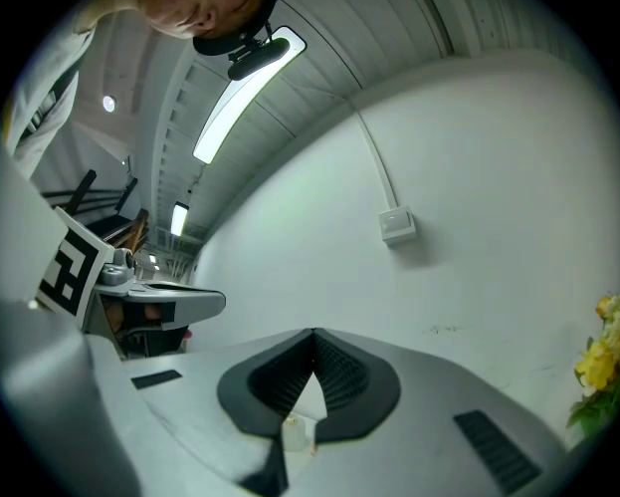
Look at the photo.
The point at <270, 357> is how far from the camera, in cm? 6.7 cm
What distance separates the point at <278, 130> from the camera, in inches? 42.2 in
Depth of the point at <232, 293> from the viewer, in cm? 96.3 cm
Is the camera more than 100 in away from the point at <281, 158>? No
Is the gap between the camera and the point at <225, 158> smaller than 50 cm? No
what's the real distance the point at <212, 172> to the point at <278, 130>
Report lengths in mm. 902 mm
